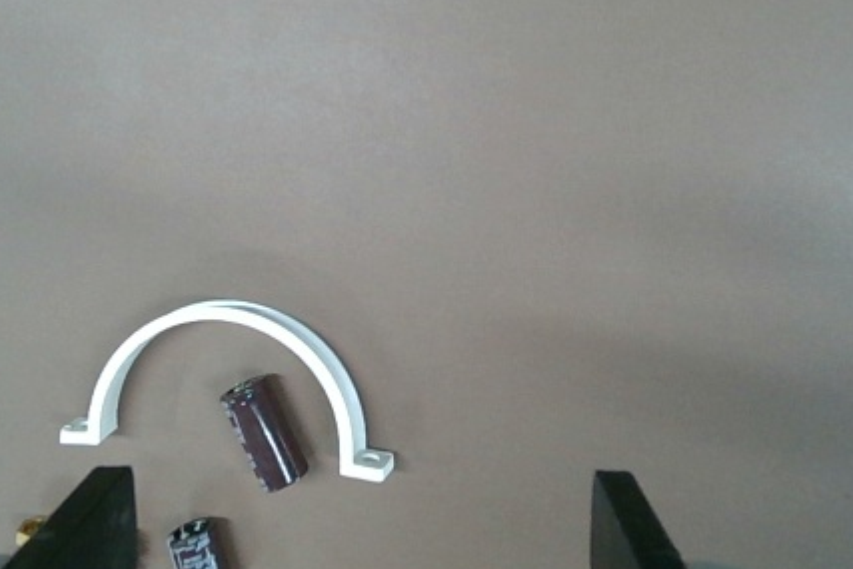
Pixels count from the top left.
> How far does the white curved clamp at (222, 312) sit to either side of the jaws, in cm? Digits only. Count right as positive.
-9.8
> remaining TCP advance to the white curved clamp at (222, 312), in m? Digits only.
0.277
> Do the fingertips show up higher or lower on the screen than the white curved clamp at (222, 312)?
lower
